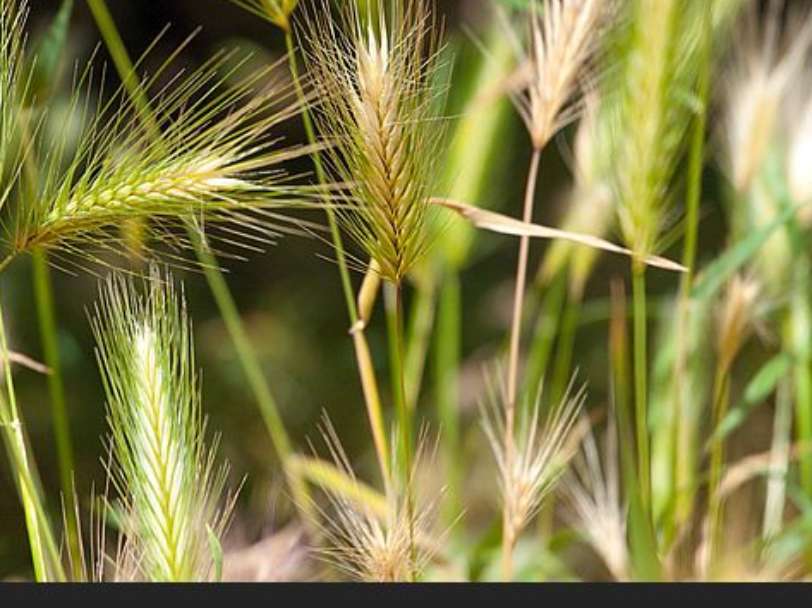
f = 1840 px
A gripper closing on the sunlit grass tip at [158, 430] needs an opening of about 0.7 inches.
